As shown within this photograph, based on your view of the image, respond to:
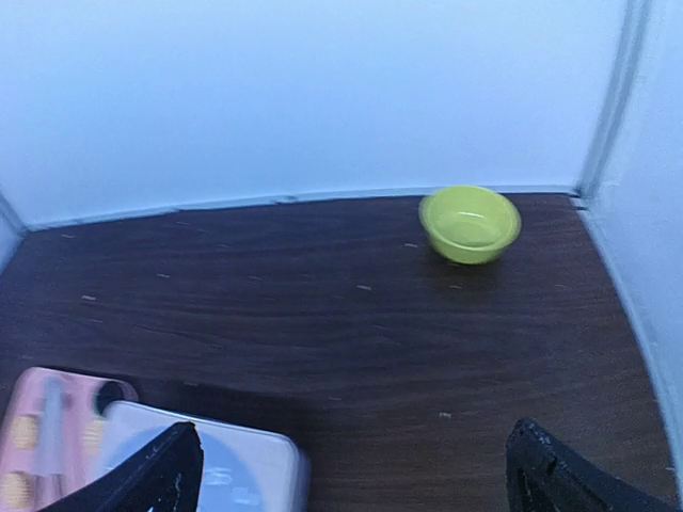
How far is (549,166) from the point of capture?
1.641 feet

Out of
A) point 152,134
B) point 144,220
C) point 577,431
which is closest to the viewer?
point 577,431

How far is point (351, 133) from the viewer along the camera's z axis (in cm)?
48.3

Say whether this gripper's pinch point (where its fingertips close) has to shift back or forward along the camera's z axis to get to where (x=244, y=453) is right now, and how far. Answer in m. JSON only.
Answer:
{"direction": "forward", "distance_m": 0.153}

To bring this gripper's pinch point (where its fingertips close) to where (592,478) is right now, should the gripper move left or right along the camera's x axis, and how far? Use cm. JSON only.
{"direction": "right", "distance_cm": 5.1}

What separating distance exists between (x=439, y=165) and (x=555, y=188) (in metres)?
0.21

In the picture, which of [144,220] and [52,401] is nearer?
[52,401]

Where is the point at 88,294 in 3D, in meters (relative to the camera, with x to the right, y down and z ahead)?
(-0.393, 0.063, 0.450)

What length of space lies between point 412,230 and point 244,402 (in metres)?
0.29

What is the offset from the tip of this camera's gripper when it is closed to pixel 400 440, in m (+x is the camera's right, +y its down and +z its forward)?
(0.047, 0.115, 0.206)

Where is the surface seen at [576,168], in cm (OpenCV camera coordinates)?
(37.4, -13.9, 49.7)

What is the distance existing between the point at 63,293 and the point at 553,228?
0.75 metres

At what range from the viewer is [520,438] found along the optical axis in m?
0.09

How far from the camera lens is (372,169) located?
0.53m

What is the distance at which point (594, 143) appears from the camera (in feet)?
1.49

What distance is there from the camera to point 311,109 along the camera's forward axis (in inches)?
17.99

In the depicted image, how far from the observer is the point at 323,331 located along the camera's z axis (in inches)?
15.14

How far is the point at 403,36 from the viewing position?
37.8 centimetres

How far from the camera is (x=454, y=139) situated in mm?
481

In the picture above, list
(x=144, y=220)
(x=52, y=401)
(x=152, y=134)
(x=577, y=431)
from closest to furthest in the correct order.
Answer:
(x=577, y=431) < (x=52, y=401) < (x=152, y=134) < (x=144, y=220)

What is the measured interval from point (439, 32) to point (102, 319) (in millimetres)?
574

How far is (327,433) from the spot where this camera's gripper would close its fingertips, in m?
0.24

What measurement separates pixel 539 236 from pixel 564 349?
6.71 inches

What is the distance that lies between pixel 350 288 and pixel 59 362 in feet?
1.37

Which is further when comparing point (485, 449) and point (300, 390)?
point (300, 390)

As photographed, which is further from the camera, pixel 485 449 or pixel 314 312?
pixel 314 312

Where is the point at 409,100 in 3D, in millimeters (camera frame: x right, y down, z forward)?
(81, -200, 441)
